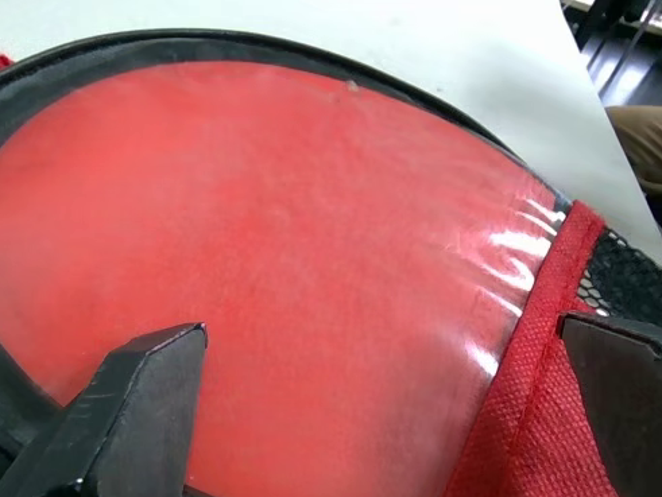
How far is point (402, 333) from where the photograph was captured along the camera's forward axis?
0.130 m

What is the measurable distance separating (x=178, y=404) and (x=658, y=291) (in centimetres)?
14.3

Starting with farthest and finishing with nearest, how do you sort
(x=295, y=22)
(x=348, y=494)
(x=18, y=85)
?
(x=295, y=22) > (x=18, y=85) > (x=348, y=494)

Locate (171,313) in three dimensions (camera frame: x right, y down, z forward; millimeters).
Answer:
(-35, 14, 117)

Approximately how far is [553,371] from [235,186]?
0.097 metres

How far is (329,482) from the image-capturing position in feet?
0.320

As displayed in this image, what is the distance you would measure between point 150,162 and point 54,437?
0.332ft

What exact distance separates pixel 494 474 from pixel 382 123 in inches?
5.38

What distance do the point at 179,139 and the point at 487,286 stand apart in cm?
10.0

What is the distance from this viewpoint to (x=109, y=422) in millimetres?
65

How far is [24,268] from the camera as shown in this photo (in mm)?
114

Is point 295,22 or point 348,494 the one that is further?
point 295,22

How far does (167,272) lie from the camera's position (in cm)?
12.5

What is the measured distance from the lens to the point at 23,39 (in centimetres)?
23.6

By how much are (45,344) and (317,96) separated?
0.430ft

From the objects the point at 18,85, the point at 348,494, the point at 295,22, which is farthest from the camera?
the point at 295,22

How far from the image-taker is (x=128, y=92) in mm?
168

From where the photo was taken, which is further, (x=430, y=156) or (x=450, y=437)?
(x=430, y=156)

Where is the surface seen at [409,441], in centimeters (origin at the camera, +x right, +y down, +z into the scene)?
(1.6, 4.0, 10.9)

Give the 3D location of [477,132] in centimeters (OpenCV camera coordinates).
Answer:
(5.9, -4.6, 21.6)

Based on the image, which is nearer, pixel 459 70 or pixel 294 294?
pixel 294 294

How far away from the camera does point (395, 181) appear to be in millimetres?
178

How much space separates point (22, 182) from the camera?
0.131 metres
